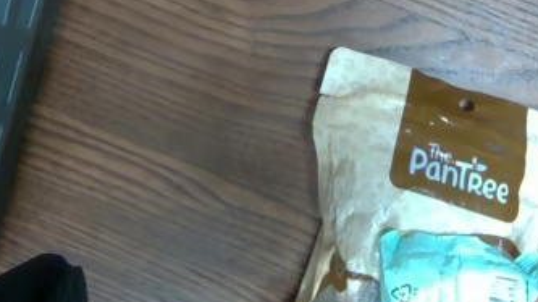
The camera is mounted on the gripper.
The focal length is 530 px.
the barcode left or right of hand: Right.
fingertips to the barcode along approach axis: 106 millimetres.
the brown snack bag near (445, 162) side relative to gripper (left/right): Right.
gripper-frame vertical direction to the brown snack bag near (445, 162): Down.
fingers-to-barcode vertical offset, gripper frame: Down 109 millimetres.
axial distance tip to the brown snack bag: 148 millimetres.
